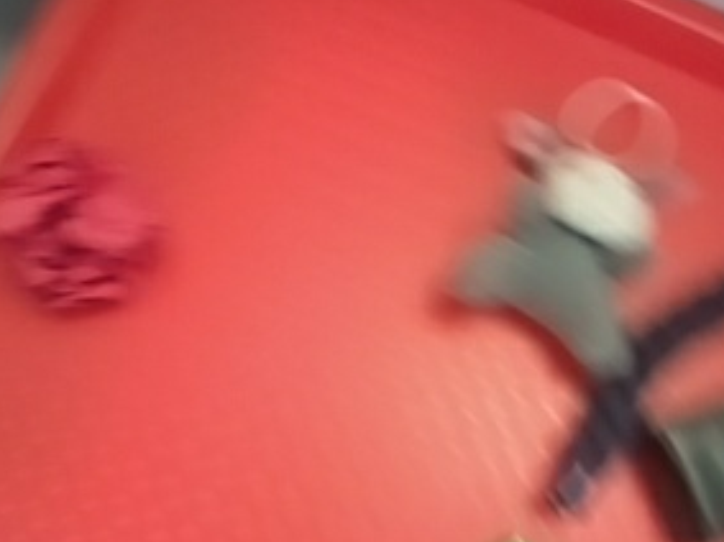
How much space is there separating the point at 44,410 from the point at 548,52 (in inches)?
7.91

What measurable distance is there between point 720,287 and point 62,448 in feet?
0.691

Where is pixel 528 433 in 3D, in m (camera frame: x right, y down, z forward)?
(0.051, 0.050, 0.257)

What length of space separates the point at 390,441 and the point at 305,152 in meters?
0.098

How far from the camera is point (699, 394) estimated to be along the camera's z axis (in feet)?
0.845

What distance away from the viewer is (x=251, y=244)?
275 millimetres

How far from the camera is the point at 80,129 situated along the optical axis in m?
0.286

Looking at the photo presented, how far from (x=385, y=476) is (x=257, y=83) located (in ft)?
0.446

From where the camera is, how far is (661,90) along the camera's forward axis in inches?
11.28

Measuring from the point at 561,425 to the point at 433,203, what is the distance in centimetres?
8.2

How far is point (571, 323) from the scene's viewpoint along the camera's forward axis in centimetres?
24.6

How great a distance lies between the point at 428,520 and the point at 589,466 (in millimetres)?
51

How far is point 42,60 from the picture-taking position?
28.3 cm

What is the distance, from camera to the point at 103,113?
0.944 feet

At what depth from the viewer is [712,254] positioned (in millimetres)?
271

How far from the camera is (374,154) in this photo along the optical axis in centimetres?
28.2

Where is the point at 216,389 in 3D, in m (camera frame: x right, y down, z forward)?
(-0.045, 0.036, 0.263)

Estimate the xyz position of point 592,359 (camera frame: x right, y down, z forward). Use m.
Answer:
(0.068, 0.026, 0.247)
